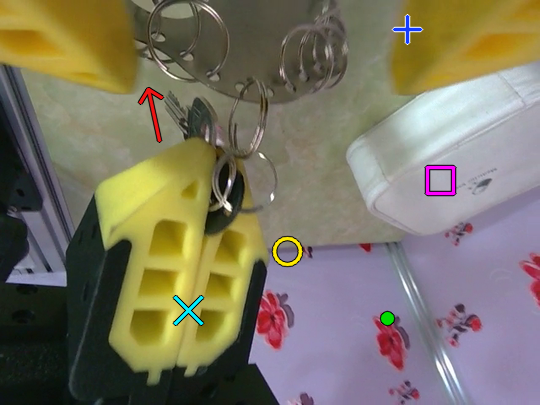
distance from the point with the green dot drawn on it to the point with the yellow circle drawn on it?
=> Around 11.0 inches, point to point.
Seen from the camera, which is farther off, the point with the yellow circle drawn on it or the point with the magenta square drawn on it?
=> The point with the yellow circle drawn on it, it's more distant.
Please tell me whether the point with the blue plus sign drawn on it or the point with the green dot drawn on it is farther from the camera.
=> Farther: the point with the green dot drawn on it
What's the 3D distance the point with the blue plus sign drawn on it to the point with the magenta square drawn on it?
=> I'd say 15.1 inches.
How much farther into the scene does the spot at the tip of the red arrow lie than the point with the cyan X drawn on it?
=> Something like 9.4 inches.
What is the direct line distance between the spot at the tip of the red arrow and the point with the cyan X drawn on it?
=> Approximately 11.7 inches.
